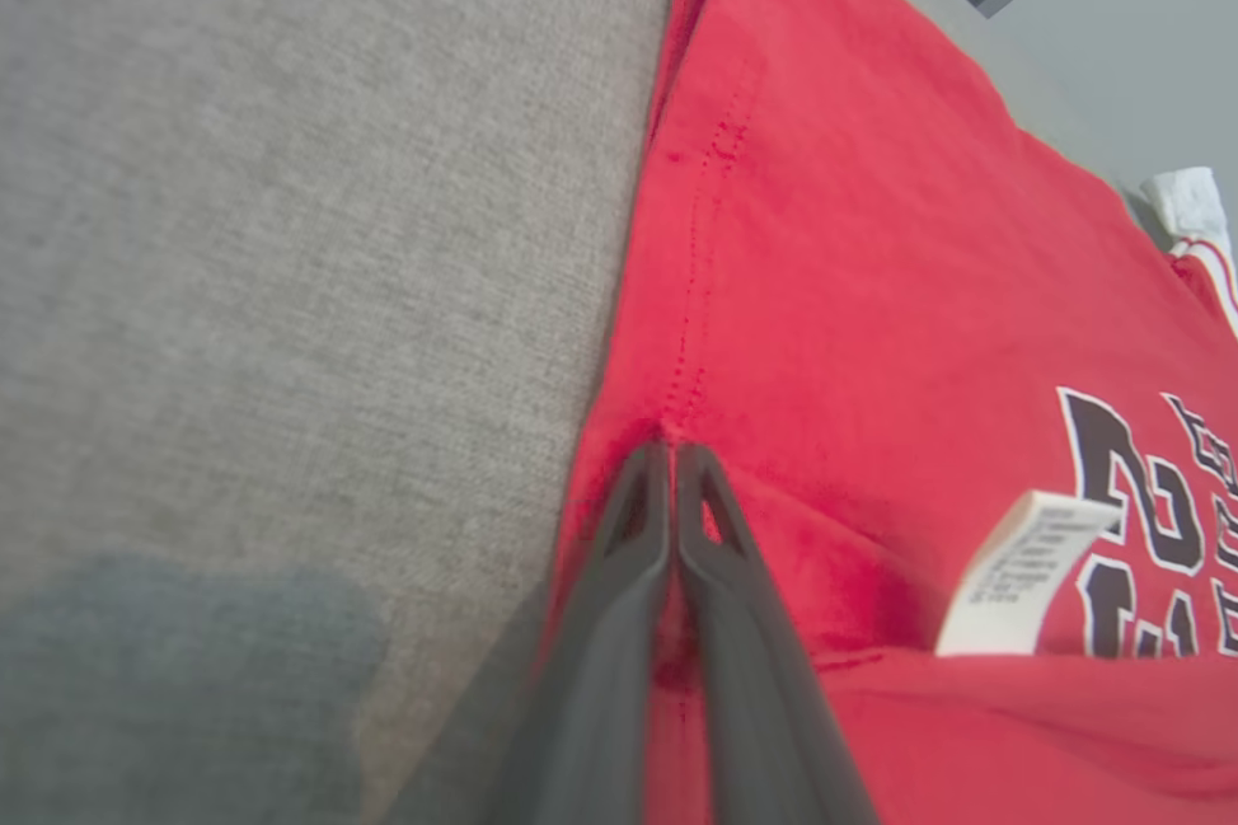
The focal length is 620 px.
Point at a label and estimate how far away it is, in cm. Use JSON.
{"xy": [1044, 535], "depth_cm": 10.2}
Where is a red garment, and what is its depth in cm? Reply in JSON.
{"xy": [914, 326], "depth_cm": 15.2}
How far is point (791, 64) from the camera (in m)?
0.150
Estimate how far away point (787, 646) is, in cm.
6.8
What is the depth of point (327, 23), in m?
0.093
